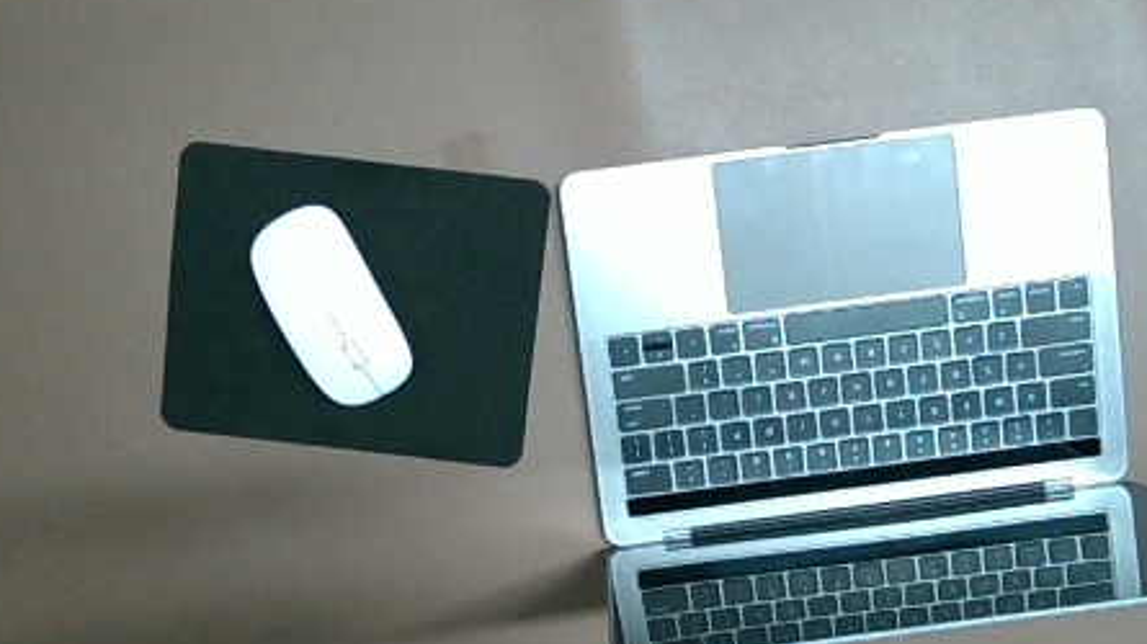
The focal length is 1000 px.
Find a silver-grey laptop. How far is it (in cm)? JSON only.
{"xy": [846, 336], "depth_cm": 56.0}
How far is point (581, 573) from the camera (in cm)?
57.8
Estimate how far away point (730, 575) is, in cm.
48.9
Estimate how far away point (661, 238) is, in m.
0.553
